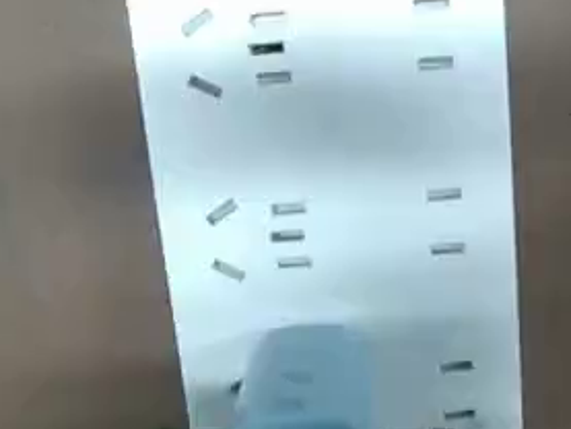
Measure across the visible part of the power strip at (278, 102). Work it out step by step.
Real span ≈ 8.0 cm
Edges: (144, 111), (508, 88)
Span in the image = √((508 − 144)² + (111 − 88)²) = 365 px
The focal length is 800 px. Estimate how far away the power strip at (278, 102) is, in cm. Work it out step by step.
Depth = focal length × real span / span in the image = 800 × 8.0 / 365 = 17.5 cm
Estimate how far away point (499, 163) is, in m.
0.18
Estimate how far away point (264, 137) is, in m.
0.18
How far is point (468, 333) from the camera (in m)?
0.19
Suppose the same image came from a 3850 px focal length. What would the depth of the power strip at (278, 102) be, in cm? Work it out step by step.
Depth = focal length × real span / span in the image = 3850 × 8.0 / 365 = 84.4 cm
